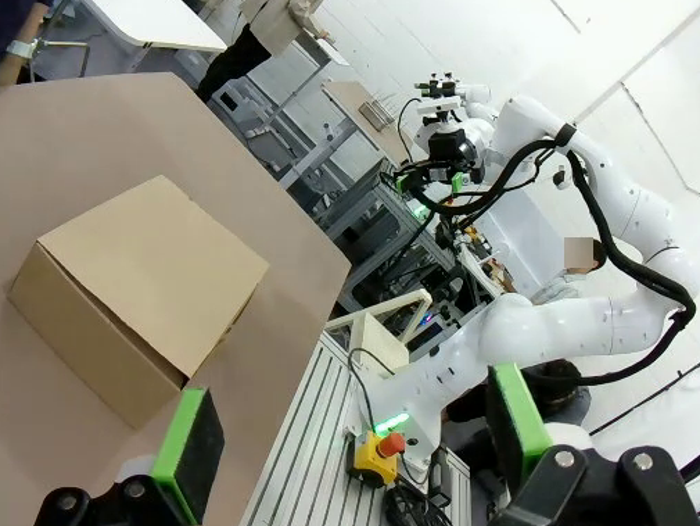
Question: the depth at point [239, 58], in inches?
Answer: 108.5

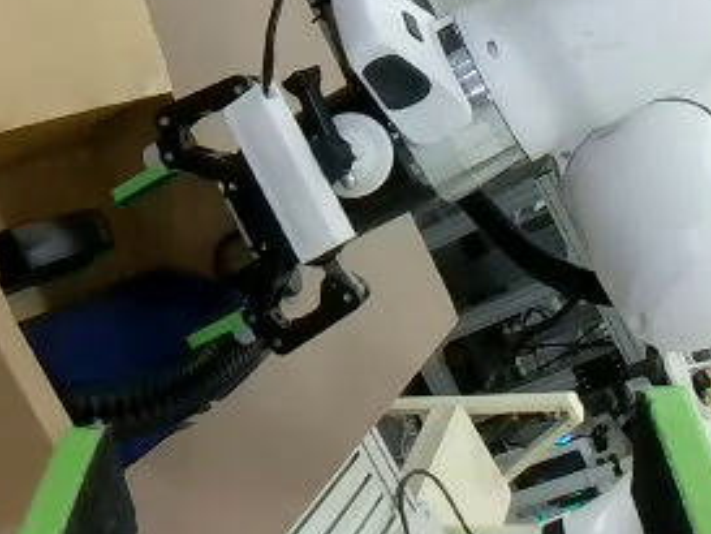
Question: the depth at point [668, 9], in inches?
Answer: 16.9

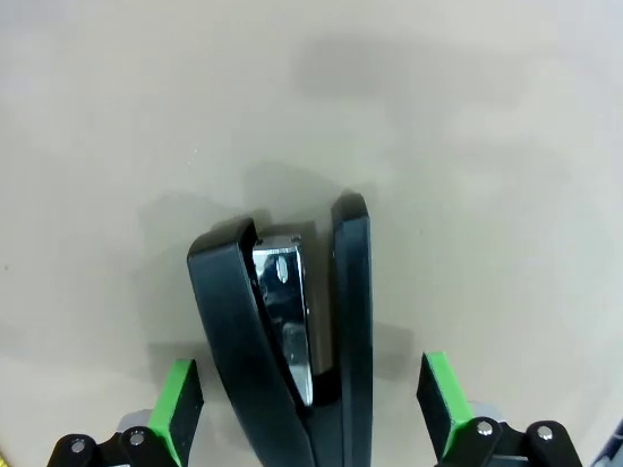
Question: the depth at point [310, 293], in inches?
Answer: 5.8

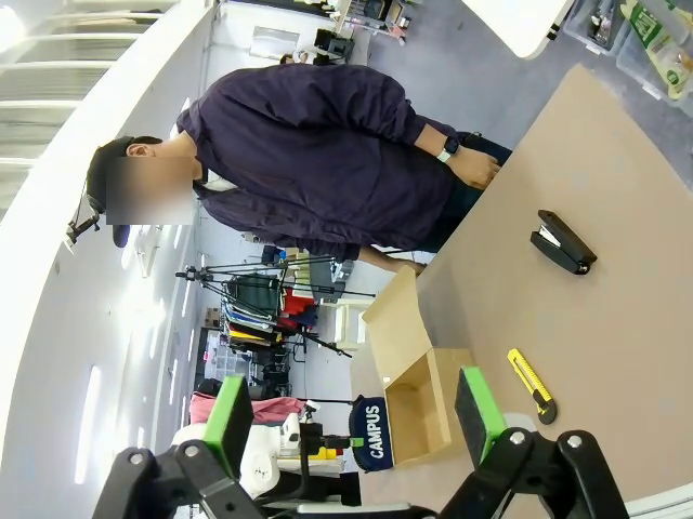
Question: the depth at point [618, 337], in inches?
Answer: 16.0

